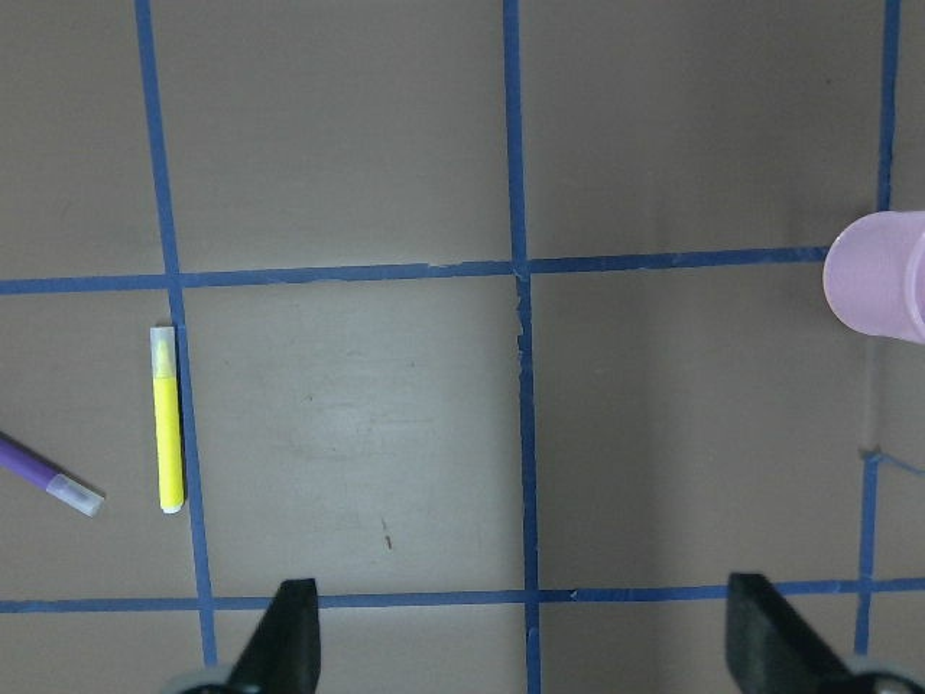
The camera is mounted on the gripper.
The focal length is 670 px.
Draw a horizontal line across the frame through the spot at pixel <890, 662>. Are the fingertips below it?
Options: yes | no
no
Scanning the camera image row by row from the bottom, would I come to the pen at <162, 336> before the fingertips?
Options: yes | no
no
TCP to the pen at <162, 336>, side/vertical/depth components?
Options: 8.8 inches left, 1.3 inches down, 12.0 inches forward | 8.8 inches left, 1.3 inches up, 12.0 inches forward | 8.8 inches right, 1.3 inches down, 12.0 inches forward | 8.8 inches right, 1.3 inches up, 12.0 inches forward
8.8 inches left, 1.3 inches up, 12.0 inches forward
